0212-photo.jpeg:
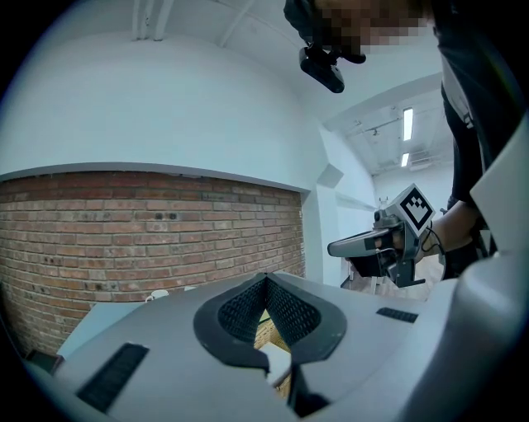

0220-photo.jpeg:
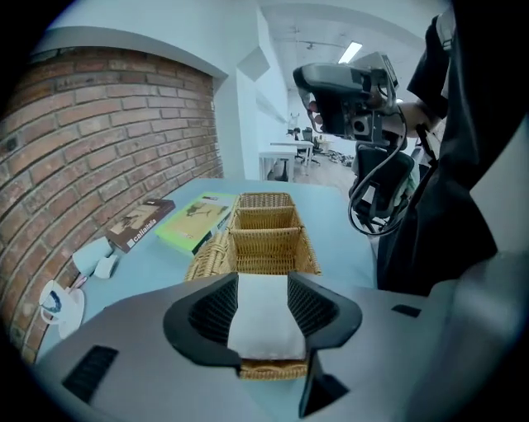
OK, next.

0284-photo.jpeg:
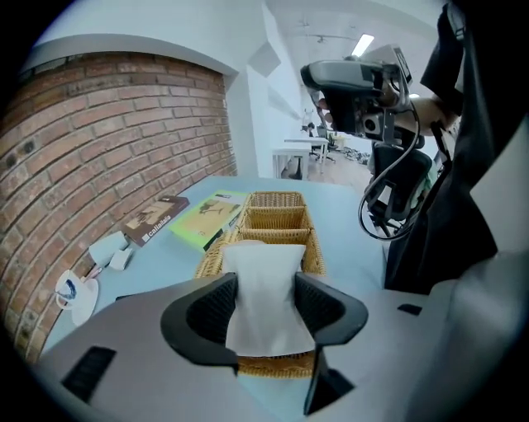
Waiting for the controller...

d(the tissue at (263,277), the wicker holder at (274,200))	22 centimeters
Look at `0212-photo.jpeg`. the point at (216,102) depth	64 centimeters
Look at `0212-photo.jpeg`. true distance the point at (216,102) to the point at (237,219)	82 centimeters
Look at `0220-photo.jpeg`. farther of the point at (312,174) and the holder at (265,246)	The point at (312,174)
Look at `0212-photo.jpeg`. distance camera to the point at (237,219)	80 centimeters
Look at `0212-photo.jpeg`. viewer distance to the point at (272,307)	9 centimeters
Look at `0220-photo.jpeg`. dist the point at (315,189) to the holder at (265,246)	40 centimeters
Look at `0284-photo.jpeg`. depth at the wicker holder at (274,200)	29 centimeters
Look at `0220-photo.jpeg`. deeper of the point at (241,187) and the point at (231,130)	The point at (231,130)
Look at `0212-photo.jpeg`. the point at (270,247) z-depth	93 centimeters
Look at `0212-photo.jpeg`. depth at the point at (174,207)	58 centimeters
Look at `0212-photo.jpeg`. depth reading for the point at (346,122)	104 centimeters
